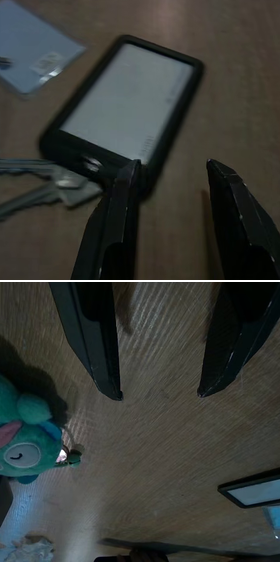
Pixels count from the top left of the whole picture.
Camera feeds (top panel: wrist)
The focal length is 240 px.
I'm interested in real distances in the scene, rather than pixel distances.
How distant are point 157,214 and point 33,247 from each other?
2.45 inches

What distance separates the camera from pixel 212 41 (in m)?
0.189

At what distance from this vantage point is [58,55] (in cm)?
18.0

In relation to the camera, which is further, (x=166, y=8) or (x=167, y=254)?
(x=166, y=8)

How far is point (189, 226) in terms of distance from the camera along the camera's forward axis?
0.124 meters

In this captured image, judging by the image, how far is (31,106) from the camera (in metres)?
0.160

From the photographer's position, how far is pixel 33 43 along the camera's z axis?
18.6 centimetres

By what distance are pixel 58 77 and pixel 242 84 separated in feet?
0.420

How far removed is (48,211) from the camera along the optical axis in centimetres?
12.9

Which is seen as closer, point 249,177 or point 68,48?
point 249,177

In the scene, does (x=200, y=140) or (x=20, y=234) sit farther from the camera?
(x=200, y=140)

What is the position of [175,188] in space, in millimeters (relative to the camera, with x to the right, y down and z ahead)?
(19, 27, 133)

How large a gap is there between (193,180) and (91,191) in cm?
5.6

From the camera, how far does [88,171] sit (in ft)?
0.440

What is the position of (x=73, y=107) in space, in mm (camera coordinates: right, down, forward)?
(-41, -20, 154)

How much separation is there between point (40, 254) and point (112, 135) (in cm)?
6.9

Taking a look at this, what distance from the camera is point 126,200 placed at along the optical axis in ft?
0.270

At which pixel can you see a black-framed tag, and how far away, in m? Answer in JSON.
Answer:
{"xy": [123, 109], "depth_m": 0.152}
